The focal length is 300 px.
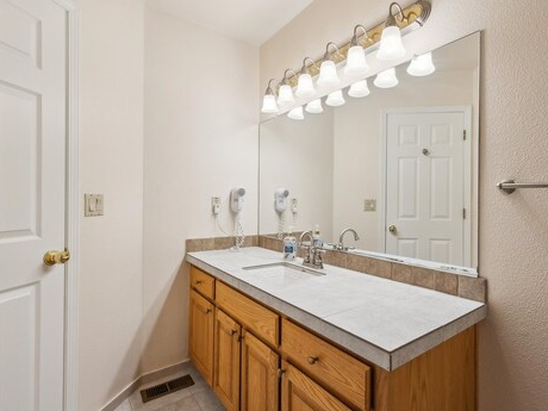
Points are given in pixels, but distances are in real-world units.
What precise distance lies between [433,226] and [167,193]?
1640mm

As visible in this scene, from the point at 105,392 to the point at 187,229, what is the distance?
99 centimetres

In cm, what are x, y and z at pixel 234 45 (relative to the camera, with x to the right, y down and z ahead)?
(-29, -124, 234)

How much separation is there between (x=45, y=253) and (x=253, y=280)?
2.92ft

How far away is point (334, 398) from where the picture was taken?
2.95ft

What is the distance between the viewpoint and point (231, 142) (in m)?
2.32

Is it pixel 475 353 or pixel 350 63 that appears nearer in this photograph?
pixel 475 353

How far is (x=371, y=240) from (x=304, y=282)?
0.43 meters

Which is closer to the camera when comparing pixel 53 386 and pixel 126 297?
pixel 53 386

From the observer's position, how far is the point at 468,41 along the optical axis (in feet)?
3.38

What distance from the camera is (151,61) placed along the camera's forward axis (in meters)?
2.01

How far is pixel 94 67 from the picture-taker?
1.65 m

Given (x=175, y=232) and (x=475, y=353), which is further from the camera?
(x=175, y=232)

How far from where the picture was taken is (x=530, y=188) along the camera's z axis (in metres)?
0.88

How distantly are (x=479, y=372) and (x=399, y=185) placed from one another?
0.81 metres

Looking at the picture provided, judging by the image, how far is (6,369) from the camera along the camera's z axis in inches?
51.1

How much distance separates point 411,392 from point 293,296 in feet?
1.64

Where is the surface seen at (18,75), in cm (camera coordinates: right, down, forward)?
(-98, -51, 129)

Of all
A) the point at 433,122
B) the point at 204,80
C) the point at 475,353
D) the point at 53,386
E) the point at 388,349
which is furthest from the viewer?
the point at 204,80

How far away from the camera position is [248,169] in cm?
240

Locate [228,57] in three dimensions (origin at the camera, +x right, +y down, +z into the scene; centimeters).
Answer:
(-33, -113, 231)

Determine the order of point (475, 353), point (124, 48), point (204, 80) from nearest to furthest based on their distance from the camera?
1. point (475, 353)
2. point (124, 48)
3. point (204, 80)

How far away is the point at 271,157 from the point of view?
7.65 ft
